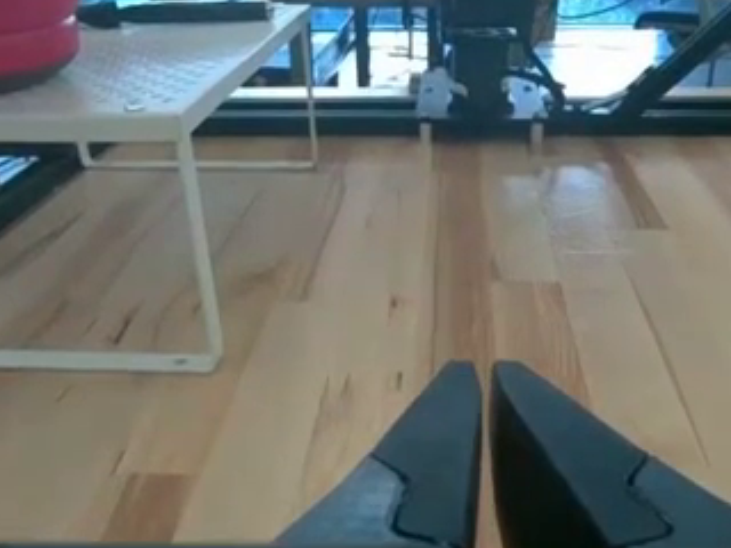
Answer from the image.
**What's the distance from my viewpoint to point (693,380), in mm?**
363 mm

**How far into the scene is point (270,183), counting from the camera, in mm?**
630 mm

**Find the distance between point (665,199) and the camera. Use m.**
0.563 m

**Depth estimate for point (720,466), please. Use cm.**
30.9 cm

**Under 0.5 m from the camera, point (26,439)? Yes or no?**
yes

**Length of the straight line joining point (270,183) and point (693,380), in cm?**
38.5 cm

